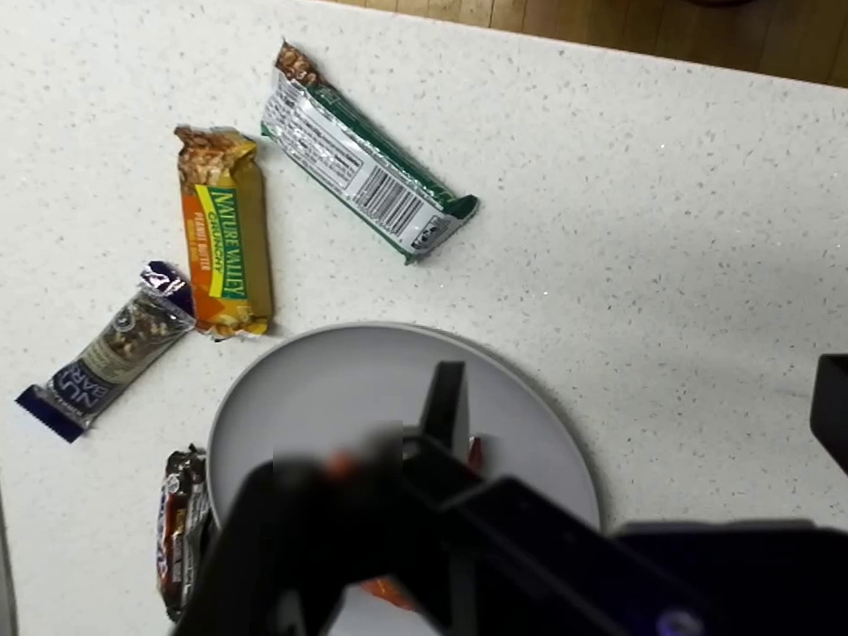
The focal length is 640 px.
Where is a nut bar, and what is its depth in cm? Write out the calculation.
Position in the image: (331, 140)
Endpoints: (275, 91), (448, 236)
Apparent size = sqrt((448 - 275)^2 + (236 - 91)^2) = 226 px
Actual size: about 11.9 cm
Depth = focal length * actual size / apparent size = 640 * 11.9 / 226 = 33.7 cm
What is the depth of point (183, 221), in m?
0.397
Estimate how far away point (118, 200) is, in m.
0.400
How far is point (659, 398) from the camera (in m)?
0.377
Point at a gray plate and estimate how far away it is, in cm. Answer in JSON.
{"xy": [339, 381], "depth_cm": 40.8}
